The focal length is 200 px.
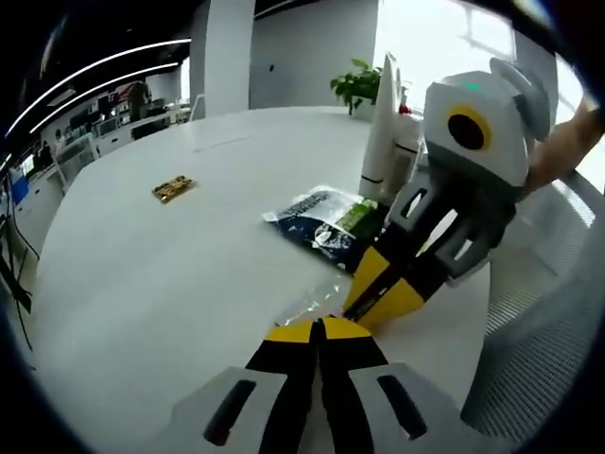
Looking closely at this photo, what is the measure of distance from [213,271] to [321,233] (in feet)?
0.351

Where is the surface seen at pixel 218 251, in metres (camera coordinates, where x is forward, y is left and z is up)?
(0.171, 0.081, -0.022)

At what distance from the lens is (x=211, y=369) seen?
92 millimetres

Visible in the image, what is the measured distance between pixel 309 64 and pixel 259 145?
281.9cm

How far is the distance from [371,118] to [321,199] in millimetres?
903

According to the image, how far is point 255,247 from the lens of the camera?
0.179m

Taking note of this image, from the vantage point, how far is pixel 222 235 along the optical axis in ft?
0.612

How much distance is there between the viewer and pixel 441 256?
99mm

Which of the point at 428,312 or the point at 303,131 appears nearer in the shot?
the point at 428,312

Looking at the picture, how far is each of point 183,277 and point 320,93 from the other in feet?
9.827

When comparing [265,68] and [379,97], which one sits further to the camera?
[265,68]

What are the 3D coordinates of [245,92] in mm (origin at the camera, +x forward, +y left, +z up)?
(2372, 911, 1985)

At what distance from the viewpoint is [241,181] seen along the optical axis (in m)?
0.277

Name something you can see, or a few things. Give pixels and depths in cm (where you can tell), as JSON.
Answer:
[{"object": "glossy clear sachet", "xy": [312, 305]}, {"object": "tall white bottle", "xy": [383, 132], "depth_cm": 19.3}, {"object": "leafy plant", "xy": [357, 83], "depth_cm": 79.8}]

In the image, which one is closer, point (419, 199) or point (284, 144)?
point (419, 199)

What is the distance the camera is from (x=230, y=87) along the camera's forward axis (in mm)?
2151

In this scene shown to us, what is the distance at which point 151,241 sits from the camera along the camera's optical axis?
16.9cm

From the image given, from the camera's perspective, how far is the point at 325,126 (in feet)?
2.114
